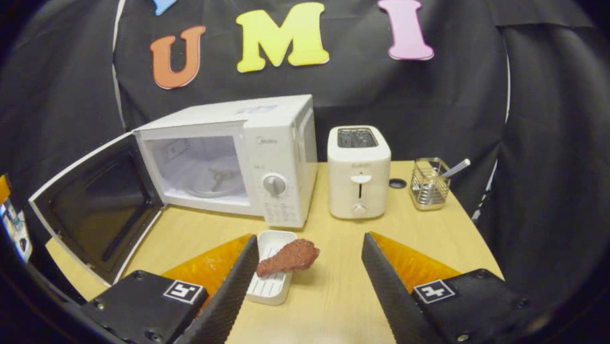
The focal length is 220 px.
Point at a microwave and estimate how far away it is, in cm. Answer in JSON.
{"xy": [221, 159], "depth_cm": 71.5}
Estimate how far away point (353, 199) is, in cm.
41.6
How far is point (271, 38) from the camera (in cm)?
69.6
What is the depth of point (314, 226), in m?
0.428
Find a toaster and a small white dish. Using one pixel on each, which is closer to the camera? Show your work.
Toaster: pixel (359, 152), depth ≈ 41.3 cm
Small white dish: pixel (269, 288), depth ≈ 26.2 cm
Compare the depths: 26.2 < 41.3
Closer to the camera: small white dish
